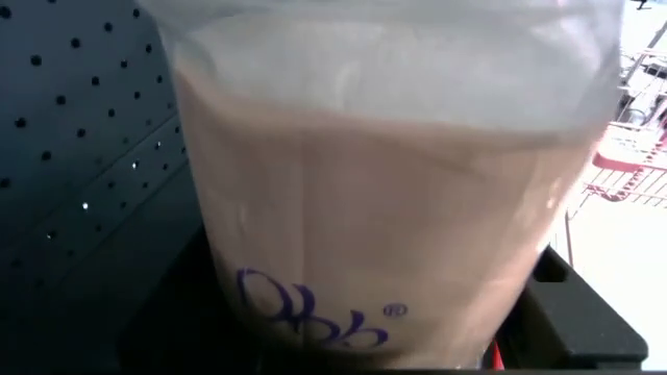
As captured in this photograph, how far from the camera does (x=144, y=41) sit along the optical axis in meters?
0.250

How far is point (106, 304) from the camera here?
0.818ft

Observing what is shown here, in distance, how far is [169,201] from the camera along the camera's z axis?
0.307 m

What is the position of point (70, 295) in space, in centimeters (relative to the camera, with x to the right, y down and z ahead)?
(-19.0, 7.3, 24.8)

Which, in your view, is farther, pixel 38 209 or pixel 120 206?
pixel 120 206

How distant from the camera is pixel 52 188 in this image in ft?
0.727

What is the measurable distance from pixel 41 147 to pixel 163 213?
0.106 meters

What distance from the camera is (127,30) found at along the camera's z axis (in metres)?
0.236

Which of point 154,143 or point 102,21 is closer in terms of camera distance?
point 102,21

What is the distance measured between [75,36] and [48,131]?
0.061 meters

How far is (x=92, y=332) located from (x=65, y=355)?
18 mm

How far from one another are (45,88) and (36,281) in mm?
131

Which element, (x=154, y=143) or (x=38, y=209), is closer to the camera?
(x=38, y=209)

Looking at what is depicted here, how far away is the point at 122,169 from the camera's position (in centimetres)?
26.4

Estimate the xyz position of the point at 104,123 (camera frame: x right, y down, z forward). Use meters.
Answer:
(-0.159, -0.050, 0.239)

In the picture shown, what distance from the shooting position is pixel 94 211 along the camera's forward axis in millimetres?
255

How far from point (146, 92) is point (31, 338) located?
188 mm

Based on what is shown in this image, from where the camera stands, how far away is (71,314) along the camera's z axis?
0.792ft

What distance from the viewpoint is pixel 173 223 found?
29.6 centimetres

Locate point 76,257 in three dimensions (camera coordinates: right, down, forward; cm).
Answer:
(-18.9, 4.7, 25.4)

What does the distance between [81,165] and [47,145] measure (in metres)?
0.026
